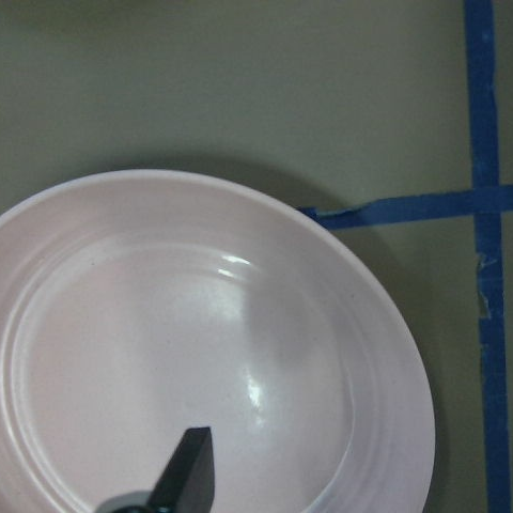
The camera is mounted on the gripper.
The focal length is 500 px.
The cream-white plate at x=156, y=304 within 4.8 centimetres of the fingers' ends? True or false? false
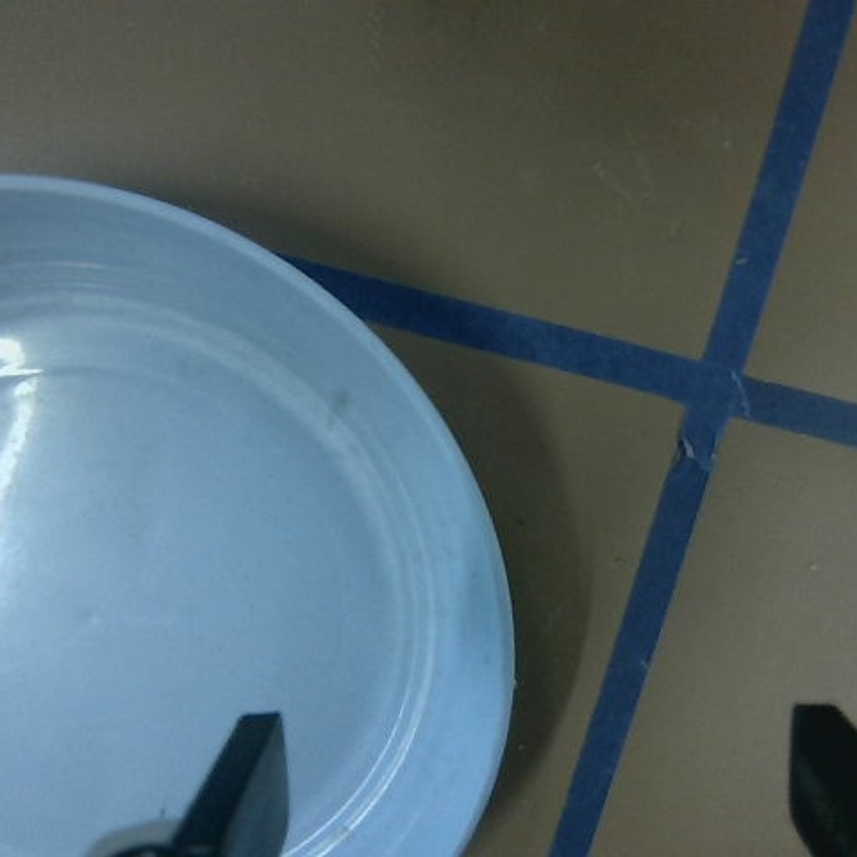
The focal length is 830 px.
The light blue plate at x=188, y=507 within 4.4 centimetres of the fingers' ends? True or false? false
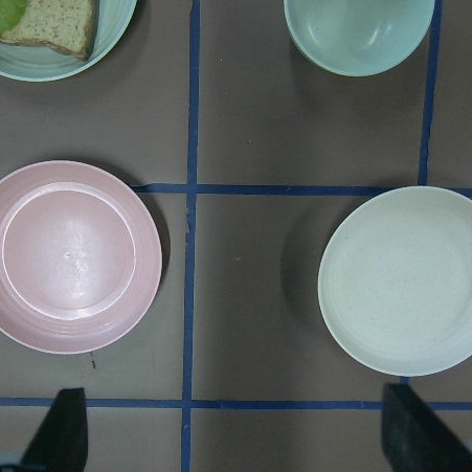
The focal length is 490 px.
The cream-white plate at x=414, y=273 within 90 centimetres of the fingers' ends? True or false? true
